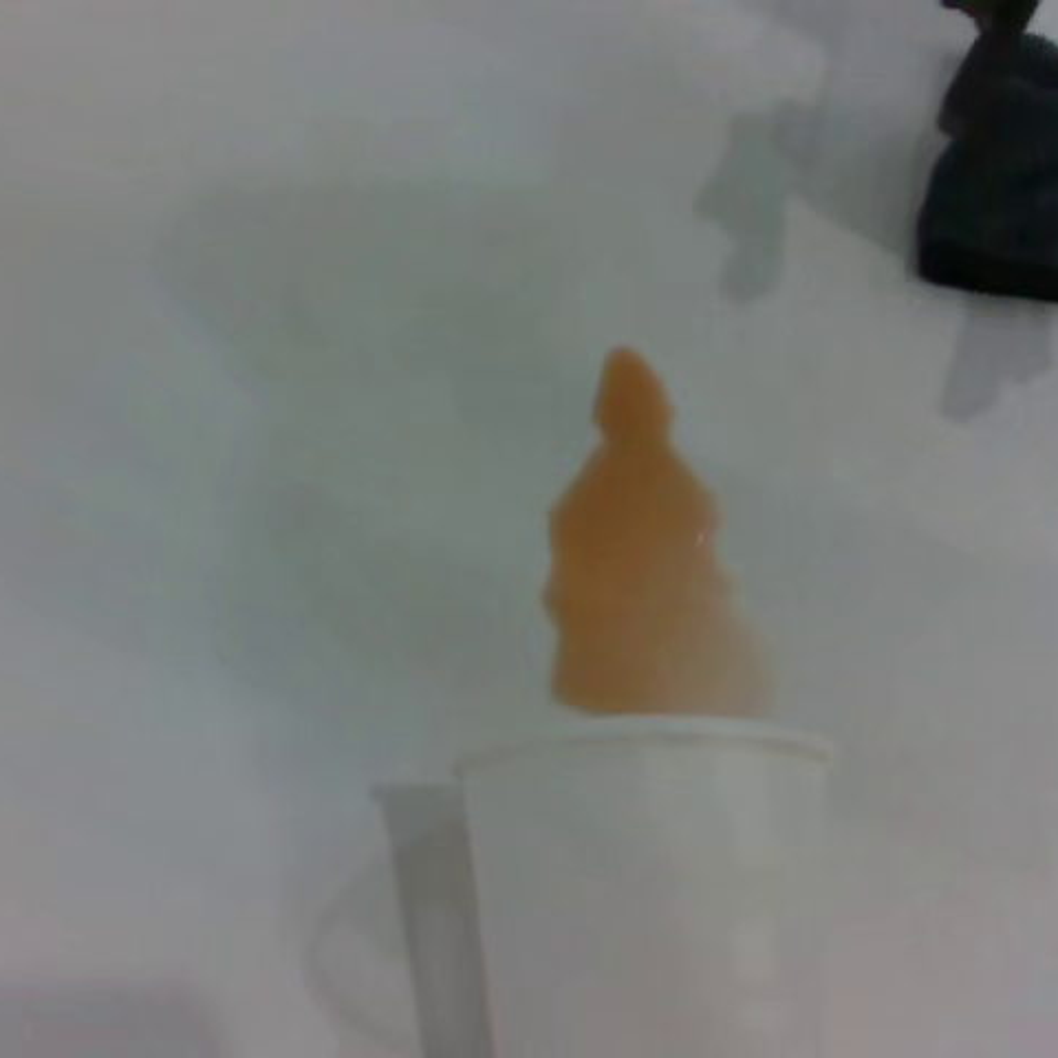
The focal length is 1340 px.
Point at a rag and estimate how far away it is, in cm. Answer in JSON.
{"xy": [1026, 179], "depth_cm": 38.1}
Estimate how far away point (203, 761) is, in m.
0.29
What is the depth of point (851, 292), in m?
0.38
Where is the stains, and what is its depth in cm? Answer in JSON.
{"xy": [640, 552], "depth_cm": 33.0}
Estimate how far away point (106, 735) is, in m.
0.29
